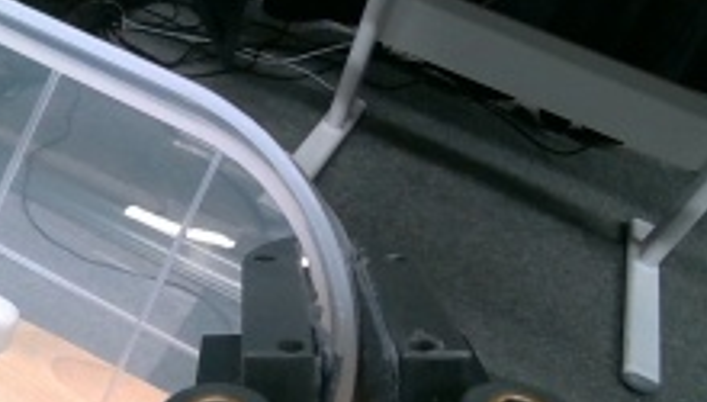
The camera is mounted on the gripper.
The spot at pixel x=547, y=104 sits 1.48 metres from the camera.
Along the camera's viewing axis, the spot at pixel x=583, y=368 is 1.34 metres out.
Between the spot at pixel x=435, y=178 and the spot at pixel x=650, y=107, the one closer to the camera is the spot at pixel x=650, y=107.
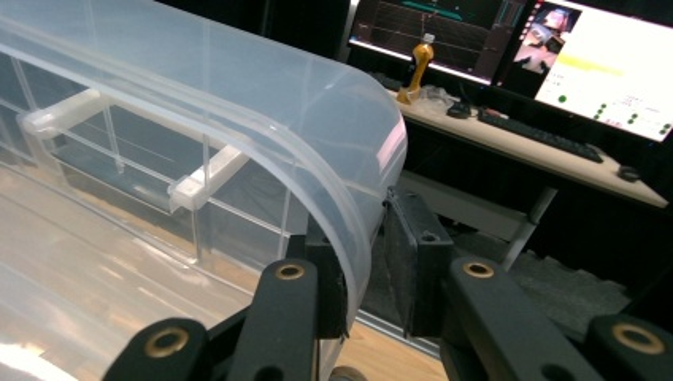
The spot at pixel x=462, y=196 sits 1.53 metres from the camera.
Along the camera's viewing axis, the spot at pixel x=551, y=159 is 1.00 metres out.
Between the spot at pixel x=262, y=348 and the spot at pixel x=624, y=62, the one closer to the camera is the spot at pixel x=262, y=348.
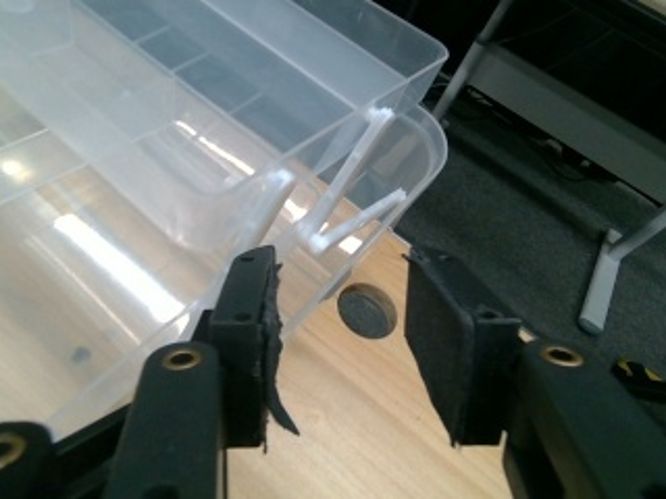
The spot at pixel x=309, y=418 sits 0.29 metres from the camera.
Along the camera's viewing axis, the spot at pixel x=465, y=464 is 0.31 metres out.
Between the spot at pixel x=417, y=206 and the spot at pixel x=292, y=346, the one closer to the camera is the spot at pixel x=292, y=346.
